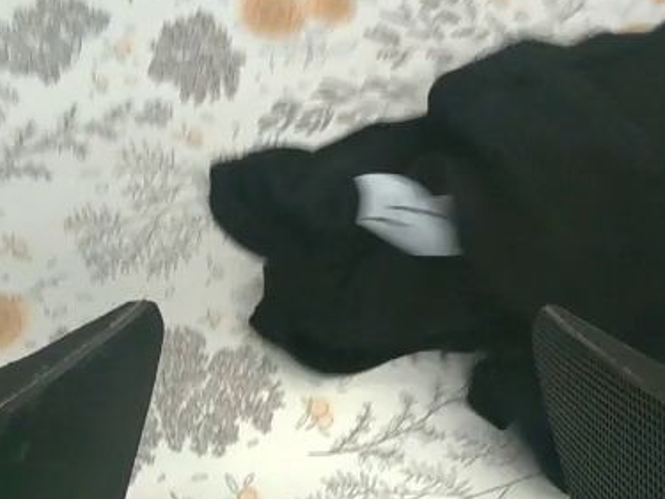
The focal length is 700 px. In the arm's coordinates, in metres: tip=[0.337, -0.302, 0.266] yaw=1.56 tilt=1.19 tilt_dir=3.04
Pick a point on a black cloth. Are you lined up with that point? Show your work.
Black cloth: pixel (635, 185)
Spot straight below the gripper: (250, 400)
Gap right in the picture ≈ 0.199 m
Gap up in the picture ≈ 0.114 m
Picture right, in the arm's axes = (cos(yaw), sin(yaw)) = (cos(1.56), sin(1.56)) = (0.011, 1.000)
Picture up, in the arm's axes = (-sin(yaw), cos(yaw)) = (-1.000, 0.011)
Move = gap right × picture right + gap up × picture up = 0.199 × (0.011, 1.000) + 0.114 × (-1.000, 0.011) = (-0.112, 0.200) m
Goal = tip + move = (0.337, -0.302) + (-0.112, 0.200) = (0.225, -0.102) m
Length of the move = √((-0.112)² + 0.200²) = 0.229 m
Lined up (within 0.02 m)? 0.229 ≥ 0.02, so no
